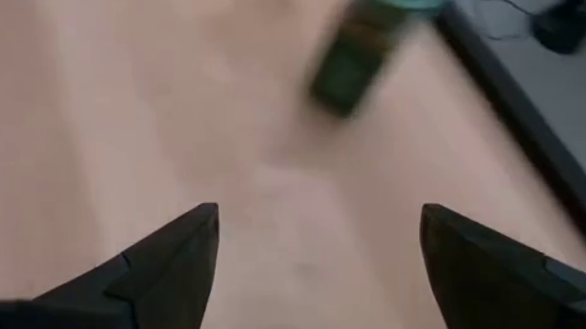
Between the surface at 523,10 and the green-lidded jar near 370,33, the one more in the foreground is the green-lidded jar near 370,33.
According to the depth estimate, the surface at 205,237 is 9.2 cm from the camera.
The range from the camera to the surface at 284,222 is 25.1 cm.
